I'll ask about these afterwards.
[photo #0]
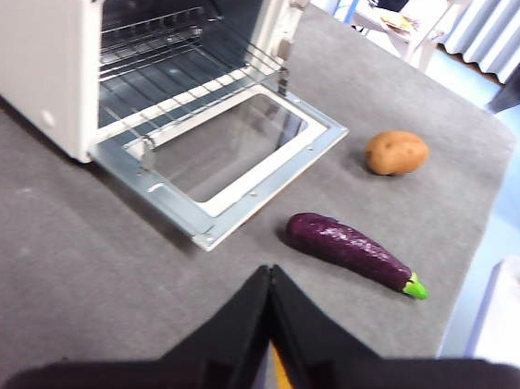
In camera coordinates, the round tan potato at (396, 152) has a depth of 568 mm.
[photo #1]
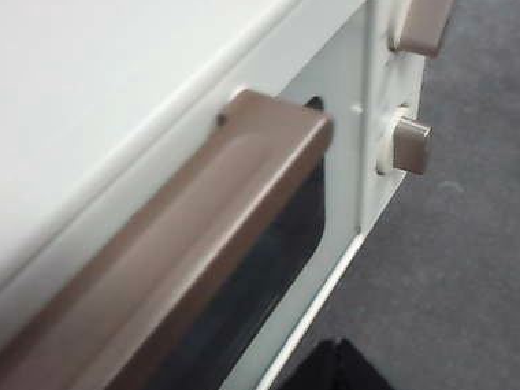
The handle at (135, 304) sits 128 mm from the camera.
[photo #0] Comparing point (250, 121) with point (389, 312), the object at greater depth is point (250, 121).
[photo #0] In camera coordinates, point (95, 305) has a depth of 360 mm.
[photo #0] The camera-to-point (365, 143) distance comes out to 645 mm.
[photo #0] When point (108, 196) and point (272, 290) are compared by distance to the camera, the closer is point (272, 290).
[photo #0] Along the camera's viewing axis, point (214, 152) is 529 mm out.
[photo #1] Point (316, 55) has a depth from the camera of 208 mm.
